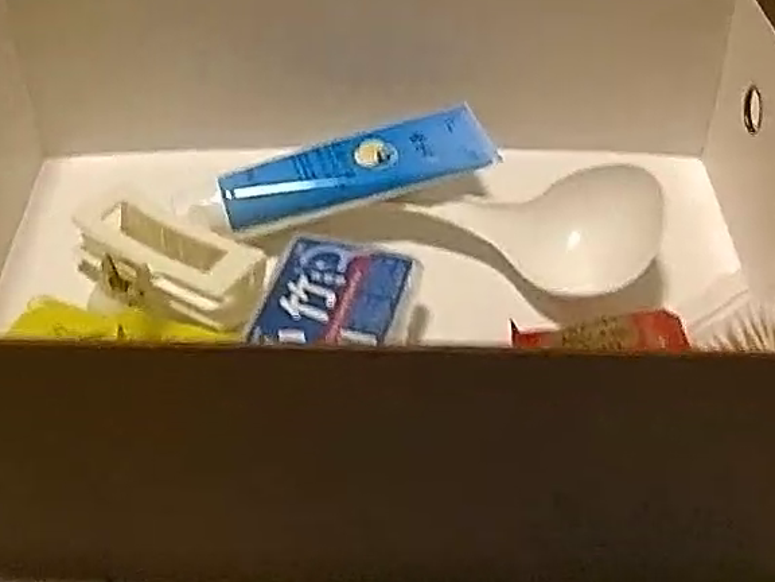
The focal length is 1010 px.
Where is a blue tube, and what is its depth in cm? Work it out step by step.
Pixel: (405, 155)
Edge pixels: (223, 207), (484, 133)
Apparent size = √((484 - 223)² + (207 - 133)²) = 271 px
Real size ≈ 12.0 cm
Distance = focal length × real size / apparent size = 1010 × 12.0 / 271 = 44.7 cm
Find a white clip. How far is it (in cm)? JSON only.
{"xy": [144, 257], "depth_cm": 39.4}
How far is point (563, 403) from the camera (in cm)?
24.4
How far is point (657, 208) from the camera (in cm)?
38.4
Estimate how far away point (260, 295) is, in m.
0.403
